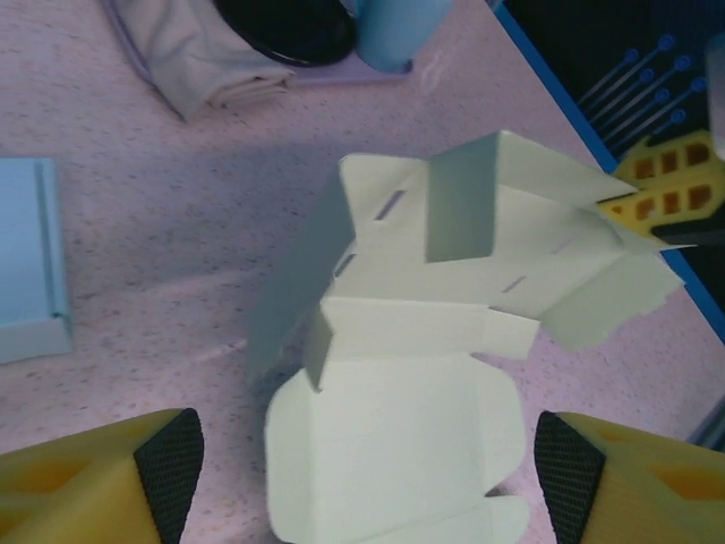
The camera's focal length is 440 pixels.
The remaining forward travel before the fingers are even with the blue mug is 44.0 cm.
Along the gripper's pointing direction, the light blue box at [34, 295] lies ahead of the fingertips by 12.0 cm.
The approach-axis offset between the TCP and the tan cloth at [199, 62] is 29.8 cm.
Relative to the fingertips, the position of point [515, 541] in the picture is lower.
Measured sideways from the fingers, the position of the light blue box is 16.9 cm left.
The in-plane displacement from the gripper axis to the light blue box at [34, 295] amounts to 16.9 cm left and 3.8 cm down.
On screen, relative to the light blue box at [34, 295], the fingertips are lower.
